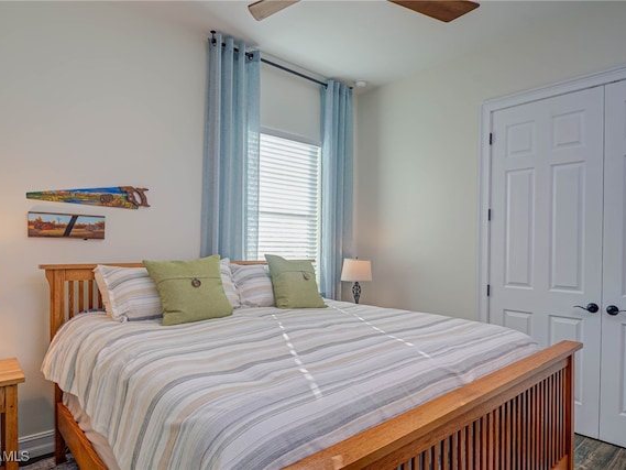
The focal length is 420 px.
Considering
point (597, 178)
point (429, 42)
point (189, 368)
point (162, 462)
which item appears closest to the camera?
point (162, 462)

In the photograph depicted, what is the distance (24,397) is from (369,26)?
334cm

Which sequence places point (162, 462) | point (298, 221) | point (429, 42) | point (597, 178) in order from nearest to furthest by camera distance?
1. point (162, 462)
2. point (597, 178)
3. point (429, 42)
4. point (298, 221)

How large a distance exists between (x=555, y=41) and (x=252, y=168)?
7.84ft

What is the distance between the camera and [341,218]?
409 cm

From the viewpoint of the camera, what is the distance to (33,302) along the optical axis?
8.04ft

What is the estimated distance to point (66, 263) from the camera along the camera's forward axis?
2.56 metres

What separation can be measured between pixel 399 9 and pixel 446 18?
30.3 inches

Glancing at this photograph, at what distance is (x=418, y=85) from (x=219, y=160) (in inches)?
77.9

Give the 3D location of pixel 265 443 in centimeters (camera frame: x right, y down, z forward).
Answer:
(-11, 49, 98)

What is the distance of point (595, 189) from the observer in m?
2.76

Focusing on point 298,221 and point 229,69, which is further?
point 298,221

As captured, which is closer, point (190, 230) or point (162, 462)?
point (162, 462)

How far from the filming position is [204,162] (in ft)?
10.5

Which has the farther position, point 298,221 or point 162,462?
point 298,221

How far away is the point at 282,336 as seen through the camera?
188cm

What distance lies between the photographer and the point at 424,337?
6.21ft

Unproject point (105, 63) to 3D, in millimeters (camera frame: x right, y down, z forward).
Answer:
(-1371, -1131, 2713)

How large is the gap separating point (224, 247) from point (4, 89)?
1.66 meters

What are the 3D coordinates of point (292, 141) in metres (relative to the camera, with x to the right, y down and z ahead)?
(-0.19, -0.86, 3.84)

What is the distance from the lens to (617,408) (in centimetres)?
263

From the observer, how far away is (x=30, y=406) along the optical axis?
2.45 meters

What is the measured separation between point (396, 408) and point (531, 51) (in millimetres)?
2928
